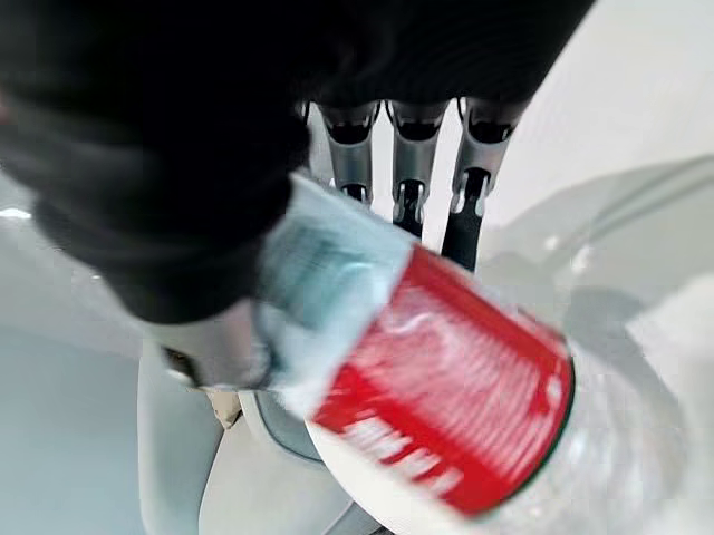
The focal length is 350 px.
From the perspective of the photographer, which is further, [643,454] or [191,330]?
[643,454]

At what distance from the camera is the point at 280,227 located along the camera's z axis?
0.262ft

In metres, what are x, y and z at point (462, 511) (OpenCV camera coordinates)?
(0.028, 0.054, 0.083)

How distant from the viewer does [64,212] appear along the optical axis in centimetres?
4.1

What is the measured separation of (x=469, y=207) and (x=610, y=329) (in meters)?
0.077

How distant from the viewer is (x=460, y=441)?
0.250ft

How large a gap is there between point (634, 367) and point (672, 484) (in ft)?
0.129

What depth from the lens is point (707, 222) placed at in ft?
0.415

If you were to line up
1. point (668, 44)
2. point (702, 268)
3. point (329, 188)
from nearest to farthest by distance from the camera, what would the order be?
1. point (329, 188)
2. point (702, 268)
3. point (668, 44)

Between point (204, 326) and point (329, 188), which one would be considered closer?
point (204, 326)

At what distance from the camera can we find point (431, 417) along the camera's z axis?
75 mm

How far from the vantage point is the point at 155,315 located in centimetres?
5.7

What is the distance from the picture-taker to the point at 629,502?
9.4cm

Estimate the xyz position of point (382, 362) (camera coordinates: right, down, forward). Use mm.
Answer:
(9, 17, 73)

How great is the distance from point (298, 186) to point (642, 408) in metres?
0.122

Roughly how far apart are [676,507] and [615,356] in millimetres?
53

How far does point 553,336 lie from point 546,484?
0.108ft

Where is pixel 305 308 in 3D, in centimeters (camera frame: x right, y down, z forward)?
(-0.7, 0.5, 7.2)

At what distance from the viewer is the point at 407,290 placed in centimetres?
7.5

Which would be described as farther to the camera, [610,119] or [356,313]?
[610,119]

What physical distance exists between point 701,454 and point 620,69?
0.182m

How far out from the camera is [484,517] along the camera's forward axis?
0.082 meters

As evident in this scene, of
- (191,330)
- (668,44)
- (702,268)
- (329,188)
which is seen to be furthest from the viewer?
(668,44)
